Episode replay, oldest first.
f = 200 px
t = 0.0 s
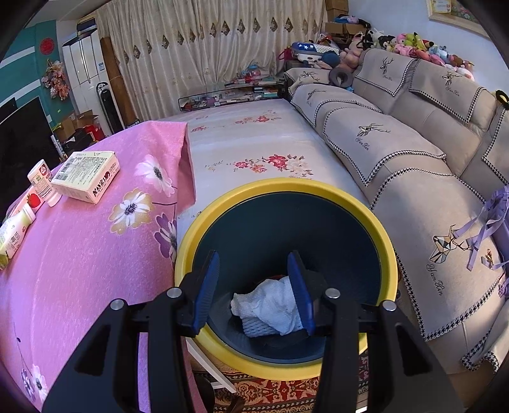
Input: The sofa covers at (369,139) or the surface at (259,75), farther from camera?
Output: the surface at (259,75)
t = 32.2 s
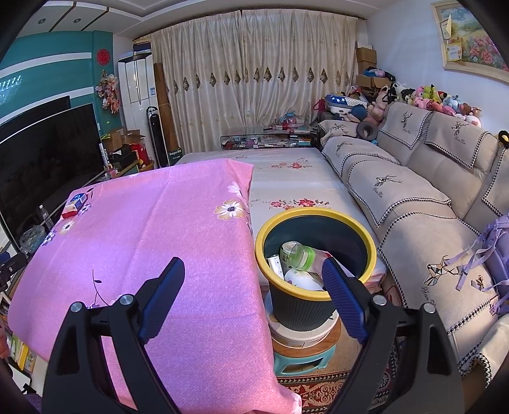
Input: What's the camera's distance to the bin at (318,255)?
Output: ~38.2cm
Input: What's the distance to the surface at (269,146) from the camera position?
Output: ~238.0cm
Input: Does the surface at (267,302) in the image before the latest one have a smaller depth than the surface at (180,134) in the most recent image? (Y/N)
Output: Y
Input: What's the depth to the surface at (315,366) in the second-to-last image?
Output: ~10.9cm
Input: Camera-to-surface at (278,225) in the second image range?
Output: ~40.9cm
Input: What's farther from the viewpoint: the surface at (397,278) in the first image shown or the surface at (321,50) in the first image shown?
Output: the surface at (321,50) in the first image shown
